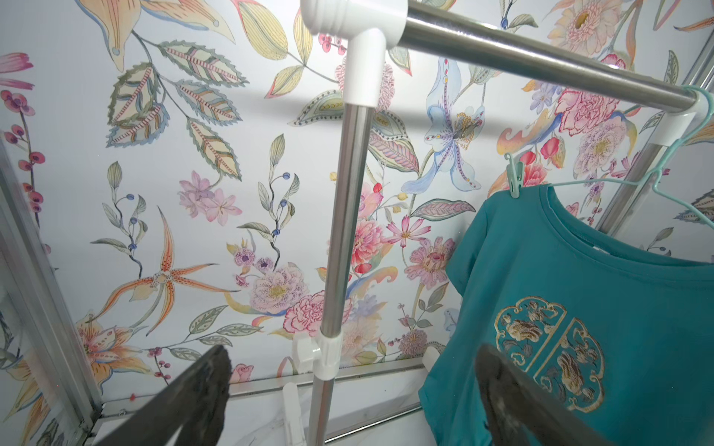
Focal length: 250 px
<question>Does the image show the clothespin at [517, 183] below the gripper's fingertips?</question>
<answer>No.</answer>
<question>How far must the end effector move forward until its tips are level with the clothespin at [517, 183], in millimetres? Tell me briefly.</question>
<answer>About 318 mm along the axis.</answer>
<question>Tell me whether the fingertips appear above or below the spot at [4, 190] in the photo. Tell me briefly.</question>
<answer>The fingertips appear below the spot at [4, 190] in the photo.</answer>
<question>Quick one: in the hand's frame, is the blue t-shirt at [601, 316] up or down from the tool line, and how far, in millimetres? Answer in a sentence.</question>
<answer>Move 178 mm down.</answer>
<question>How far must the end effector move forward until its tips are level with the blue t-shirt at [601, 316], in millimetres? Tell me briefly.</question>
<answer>About 183 mm along the axis.</answer>
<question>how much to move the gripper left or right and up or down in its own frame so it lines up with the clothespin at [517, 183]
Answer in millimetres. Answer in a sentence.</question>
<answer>Move the gripper 262 mm to the right and 47 mm down.</answer>
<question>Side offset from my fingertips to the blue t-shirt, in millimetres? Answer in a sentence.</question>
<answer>I'd say 337 mm to the right.</answer>
